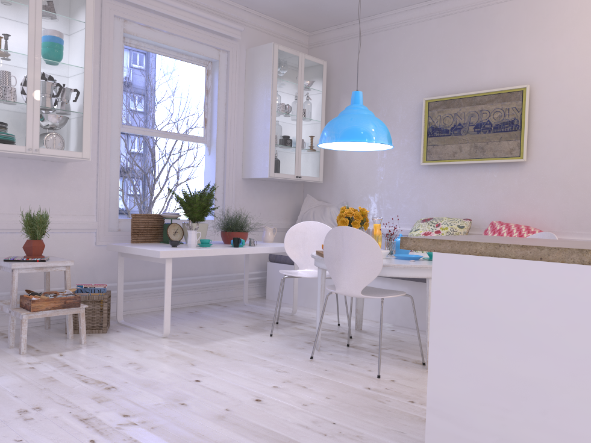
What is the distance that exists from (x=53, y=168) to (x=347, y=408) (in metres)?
2.90

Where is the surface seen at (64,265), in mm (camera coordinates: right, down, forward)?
(-1547, 296, 3574)

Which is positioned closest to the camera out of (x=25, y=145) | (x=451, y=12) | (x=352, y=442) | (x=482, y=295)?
(x=482, y=295)

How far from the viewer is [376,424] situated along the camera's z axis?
2336 millimetres

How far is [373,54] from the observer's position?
18.1 ft

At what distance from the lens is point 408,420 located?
2391 mm

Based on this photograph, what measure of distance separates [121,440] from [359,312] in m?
2.43

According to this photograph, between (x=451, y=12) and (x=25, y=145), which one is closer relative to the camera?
(x=25, y=145)

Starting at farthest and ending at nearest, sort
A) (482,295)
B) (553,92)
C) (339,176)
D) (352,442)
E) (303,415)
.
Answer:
(339,176), (553,92), (303,415), (352,442), (482,295)

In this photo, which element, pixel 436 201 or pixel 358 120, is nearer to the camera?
pixel 358 120

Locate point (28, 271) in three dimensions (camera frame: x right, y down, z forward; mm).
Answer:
(-1710, 319, 3425)

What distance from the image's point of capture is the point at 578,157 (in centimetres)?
419

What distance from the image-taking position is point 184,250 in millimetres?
3762

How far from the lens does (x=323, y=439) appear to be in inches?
85.0

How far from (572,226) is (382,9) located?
8.91ft

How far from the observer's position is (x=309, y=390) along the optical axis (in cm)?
274

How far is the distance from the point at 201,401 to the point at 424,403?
3.55ft

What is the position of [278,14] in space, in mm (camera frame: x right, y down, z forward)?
(-173, -2125, 5483)

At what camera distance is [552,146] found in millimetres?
4321

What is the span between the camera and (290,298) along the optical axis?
5.26 m

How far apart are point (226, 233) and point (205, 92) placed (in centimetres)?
160

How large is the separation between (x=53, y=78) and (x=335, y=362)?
105 inches

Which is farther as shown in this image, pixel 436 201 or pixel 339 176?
pixel 339 176
